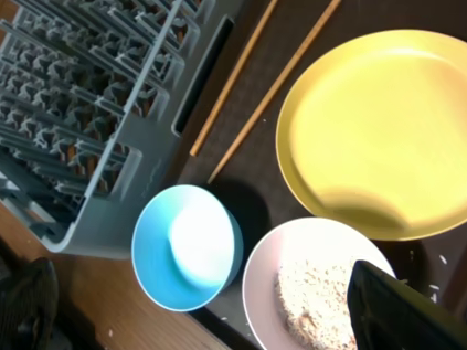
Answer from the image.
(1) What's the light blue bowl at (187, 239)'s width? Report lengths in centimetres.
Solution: 11.7cm
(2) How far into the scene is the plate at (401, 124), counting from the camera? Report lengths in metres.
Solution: 0.314m
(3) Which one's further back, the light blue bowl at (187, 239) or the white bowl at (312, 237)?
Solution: the light blue bowl
